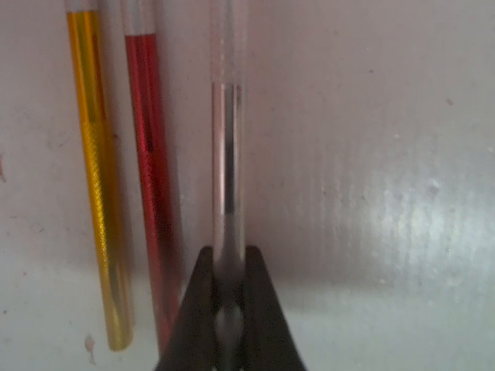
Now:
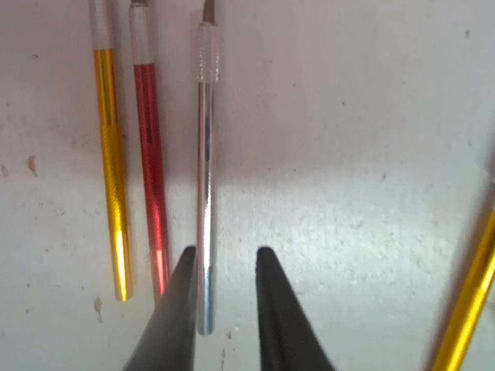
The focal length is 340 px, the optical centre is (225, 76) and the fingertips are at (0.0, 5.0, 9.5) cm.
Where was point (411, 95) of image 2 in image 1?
out of view
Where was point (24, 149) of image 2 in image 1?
out of view
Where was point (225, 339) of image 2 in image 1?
out of view
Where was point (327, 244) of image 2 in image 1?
[405, 302]
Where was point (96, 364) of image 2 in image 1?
out of view
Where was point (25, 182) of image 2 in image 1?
out of view
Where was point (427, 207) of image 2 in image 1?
out of view
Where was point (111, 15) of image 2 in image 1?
out of view
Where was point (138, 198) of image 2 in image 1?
[136, 217]
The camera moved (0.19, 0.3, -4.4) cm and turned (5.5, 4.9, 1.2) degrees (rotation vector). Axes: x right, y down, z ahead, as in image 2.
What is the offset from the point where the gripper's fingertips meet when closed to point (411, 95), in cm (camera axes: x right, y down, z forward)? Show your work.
Match in image 1: out of view, so can't triangulate
Estimated depth ≈ 12.6 cm
Right of the camera = (x - centre x) * depth / focal length = (411 - 225) * 12.6 / 340 = 6.9 cm
Down from the camera = (y - centre y) * depth / focal length = (95 - 76) * 12.6 / 340 = 0.7 cm
From the fingertips = (right, down, depth) - fingertips = (6.9, 0.7, 12.6) - (0.0, 5.0, 9.5) = (6.9, -4.3, 3.1) cm
Would the fingertips close on that exact spot? no
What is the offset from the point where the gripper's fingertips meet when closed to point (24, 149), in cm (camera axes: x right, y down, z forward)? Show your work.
Match in image 1: out of view, so can't triangulate
Estimated depth ≈ 13.7 cm
Right of the camera = (x - centre x) * depth / focal length = (24 - 225) * 13.7 / 340 = -8.1 cm
Down from the camera = (y - centre y) * depth / focal length = (149 - 76) * 13.7 / 340 = 2.9 cm
From the fingertips = (right, down, depth) - fingertips = (-8.1, 2.9, 13.7) - (0.0, 5.0, 9.5) = (-8.1, -2.1, 4.2) cm
Would the fingertips close on that exact spot? no
